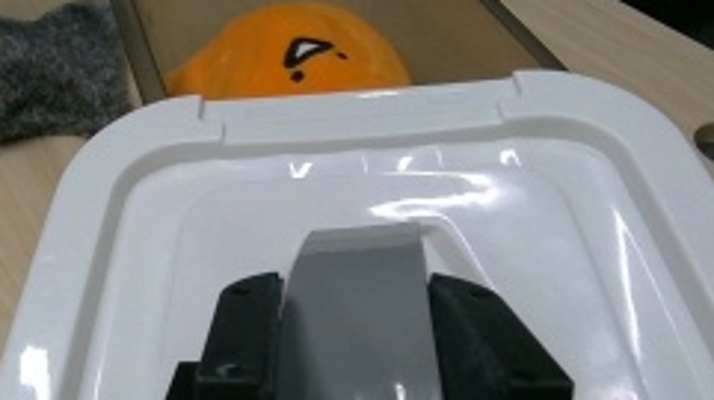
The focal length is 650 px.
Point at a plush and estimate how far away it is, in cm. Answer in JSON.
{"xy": [297, 48], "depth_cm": 30.1}
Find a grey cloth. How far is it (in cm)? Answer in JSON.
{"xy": [25, 78], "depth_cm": 42.1}
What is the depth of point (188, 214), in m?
0.167
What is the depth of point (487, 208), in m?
0.166
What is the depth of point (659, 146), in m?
0.168
